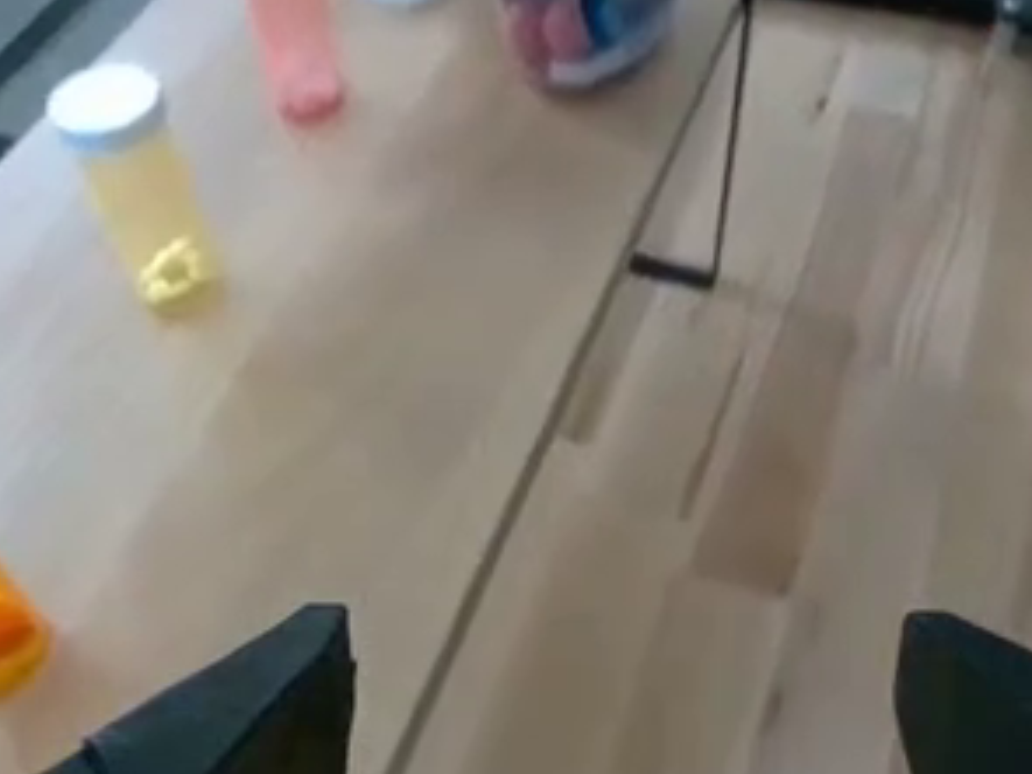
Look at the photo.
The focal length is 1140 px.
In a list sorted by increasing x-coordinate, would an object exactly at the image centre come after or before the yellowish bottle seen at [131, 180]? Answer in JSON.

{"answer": "after"}

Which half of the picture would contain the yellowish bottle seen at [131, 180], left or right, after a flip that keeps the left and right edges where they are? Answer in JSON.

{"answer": "left"}

